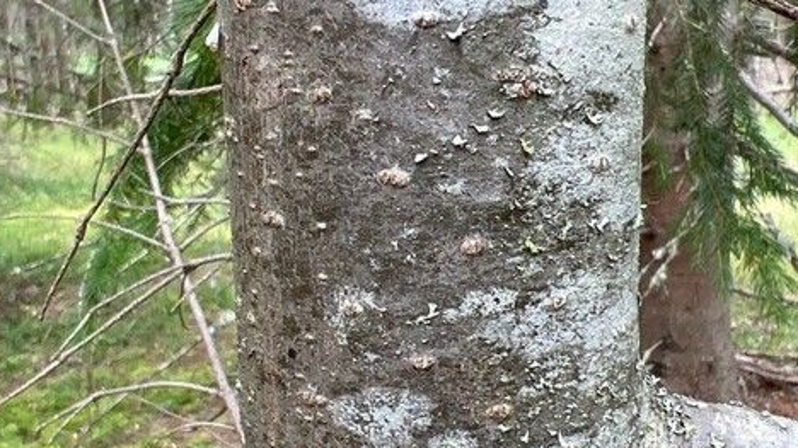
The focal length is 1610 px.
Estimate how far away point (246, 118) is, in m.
0.610
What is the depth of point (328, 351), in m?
0.600
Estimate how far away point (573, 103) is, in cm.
59.4
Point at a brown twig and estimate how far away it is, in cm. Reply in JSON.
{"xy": [130, 150], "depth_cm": 82.9}
